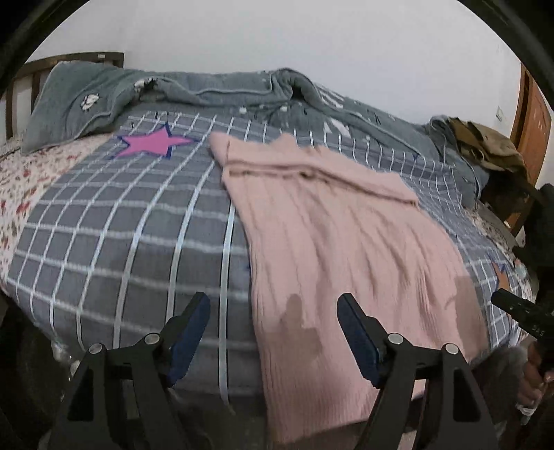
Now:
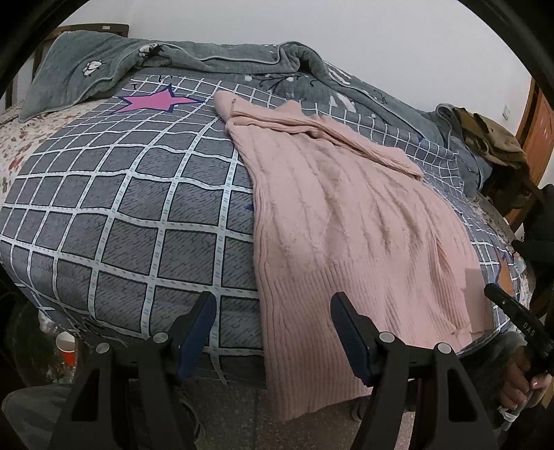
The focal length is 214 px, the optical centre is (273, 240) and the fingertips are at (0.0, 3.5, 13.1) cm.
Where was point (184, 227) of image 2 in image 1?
[190, 288]
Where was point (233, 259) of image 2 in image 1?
[235, 319]
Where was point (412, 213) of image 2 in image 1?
[402, 253]
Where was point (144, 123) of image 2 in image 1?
[144, 173]
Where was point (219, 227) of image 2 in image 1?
[221, 290]
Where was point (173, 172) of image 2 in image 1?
[176, 234]
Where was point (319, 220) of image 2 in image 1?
[310, 276]
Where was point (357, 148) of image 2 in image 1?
[350, 183]
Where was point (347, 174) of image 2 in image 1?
[338, 222]
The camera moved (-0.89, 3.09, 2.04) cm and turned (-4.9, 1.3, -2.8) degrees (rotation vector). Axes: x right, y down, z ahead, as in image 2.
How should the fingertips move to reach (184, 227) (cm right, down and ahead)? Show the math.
Same point in image 1: (190, 288)
Lens distortion: too large to triangulate
Depth: about 13.6 cm
Right of the camera: about -6.1 cm
Down from the camera: about -0.9 cm
Offset = (right, down, depth) - fingertips = (-6.1, -0.9, 13.6) - (0.0, 3.5, 13.1) = (-6.1, -4.4, 0.5) cm
Would closing now pinch that exact spot? no
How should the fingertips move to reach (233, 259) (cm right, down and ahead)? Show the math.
Same point in image 1: (235, 319)
Lens distortion: too large to triangulate
Depth: about 13.7 cm
Right of the camera = (x - centre x) * depth / focal length = (233 - 273) * 13.7 / 214 = -2.6 cm
Down from the camera = (y - centre y) * depth / focal length = (259 - 240) * 13.7 / 214 = 1.2 cm
Offset = (right, down, depth) - fingertips = (-2.6, 1.2, 13.7) - (0.0, 3.5, 13.1) = (-2.6, -2.3, 0.6) cm
Would closing now pinch that exact spot? no
